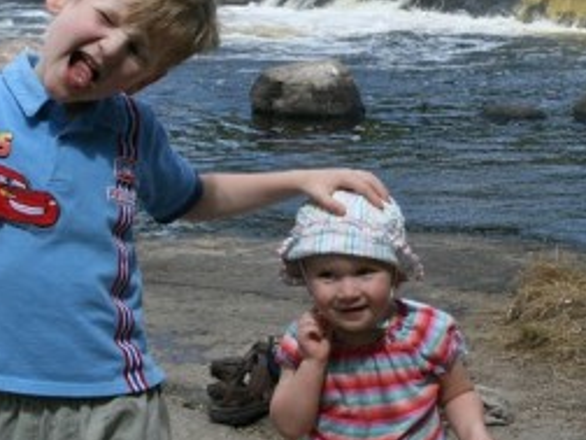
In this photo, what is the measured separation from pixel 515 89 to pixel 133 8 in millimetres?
16217

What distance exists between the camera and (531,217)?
35.4 feet

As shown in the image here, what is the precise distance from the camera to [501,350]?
6.46 m

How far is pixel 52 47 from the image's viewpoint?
302 cm

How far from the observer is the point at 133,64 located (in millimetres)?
3009

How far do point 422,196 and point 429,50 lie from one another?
1248cm

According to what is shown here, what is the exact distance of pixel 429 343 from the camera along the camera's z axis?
125 inches

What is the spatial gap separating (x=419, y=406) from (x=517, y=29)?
24.2 m

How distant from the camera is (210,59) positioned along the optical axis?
78.0 feet

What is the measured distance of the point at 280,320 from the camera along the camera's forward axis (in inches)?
277

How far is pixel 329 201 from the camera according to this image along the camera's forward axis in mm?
3147

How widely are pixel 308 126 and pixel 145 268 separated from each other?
8.08m

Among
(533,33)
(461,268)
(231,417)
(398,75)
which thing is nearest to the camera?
(231,417)

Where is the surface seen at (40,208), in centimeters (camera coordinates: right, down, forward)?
(-43, -2, 301)

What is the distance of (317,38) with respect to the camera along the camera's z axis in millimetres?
27048

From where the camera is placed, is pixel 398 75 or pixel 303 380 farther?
pixel 398 75

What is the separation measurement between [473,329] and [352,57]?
667 inches

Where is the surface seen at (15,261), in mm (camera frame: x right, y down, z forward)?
(-478, 72, 3010)

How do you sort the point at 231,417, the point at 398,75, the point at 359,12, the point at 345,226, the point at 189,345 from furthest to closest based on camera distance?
the point at 359,12 → the point at 398,75 → the point at 189,345 → the point at 231,417 → the point at 345,226

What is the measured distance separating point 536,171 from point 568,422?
770 cm

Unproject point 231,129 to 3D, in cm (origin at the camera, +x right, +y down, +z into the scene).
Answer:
(-58, -86, 1644)

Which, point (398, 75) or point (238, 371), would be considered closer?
point (238, 371)

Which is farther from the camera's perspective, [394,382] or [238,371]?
[238,371]
